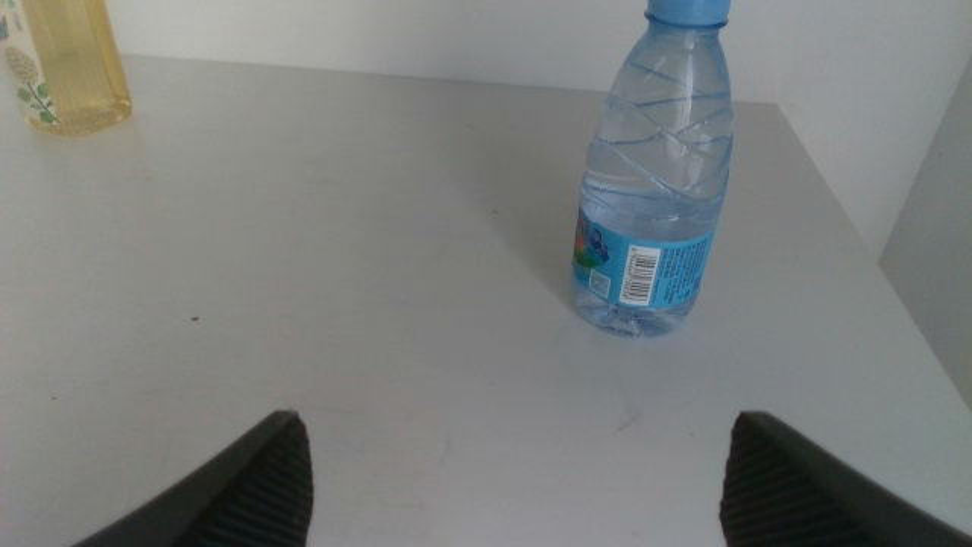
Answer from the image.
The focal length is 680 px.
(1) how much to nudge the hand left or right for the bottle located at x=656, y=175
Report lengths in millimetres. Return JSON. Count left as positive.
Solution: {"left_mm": -65}
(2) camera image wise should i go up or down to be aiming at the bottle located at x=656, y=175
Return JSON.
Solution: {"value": "up"}
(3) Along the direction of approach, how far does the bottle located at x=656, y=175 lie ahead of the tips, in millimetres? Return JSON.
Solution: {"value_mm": 183}
